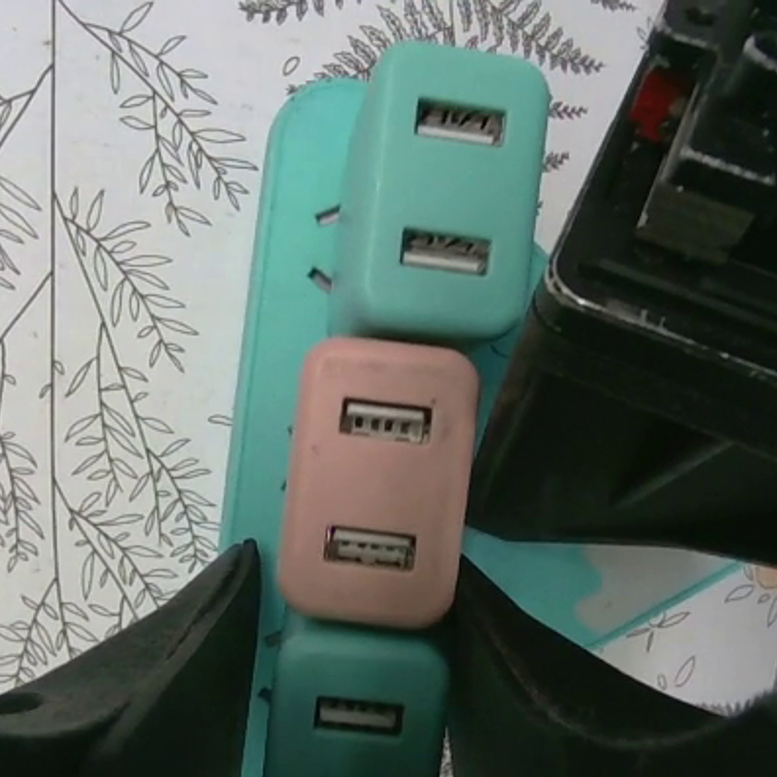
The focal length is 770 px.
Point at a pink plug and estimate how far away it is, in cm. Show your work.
Location: (377, 481)
Endpoints: (360, 622), (395, 342)
Apparent span = sqrt((395 - 360)**2 + (622 - 342)**2) = 282 px
Actual span ~ 4.1 cm
Distance = focal length * actual span / apparent span = 770 * 4.1 / 282 = 11.2 cm
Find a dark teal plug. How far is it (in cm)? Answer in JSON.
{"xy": [348, 776], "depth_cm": 11.4}
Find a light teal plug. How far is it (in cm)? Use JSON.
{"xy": [440, 187], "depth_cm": 10.8}
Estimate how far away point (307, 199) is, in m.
0.149
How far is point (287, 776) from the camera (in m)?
0.114
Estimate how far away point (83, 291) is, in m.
0.168
